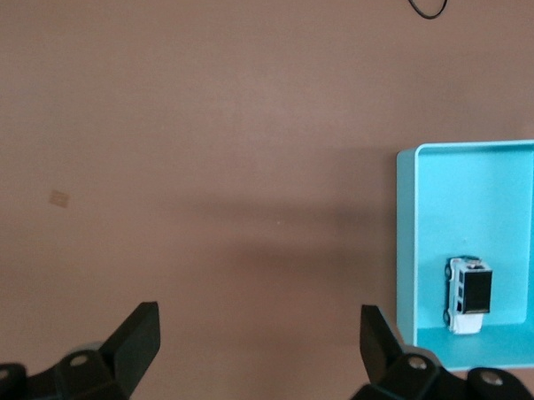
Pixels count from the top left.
forward distance from the fingertips along the gripper's pointing direction to the bin near 405,241:
33 cm
sideways offset of the bin near 405,241 from fingertips:
Right: 19 cm
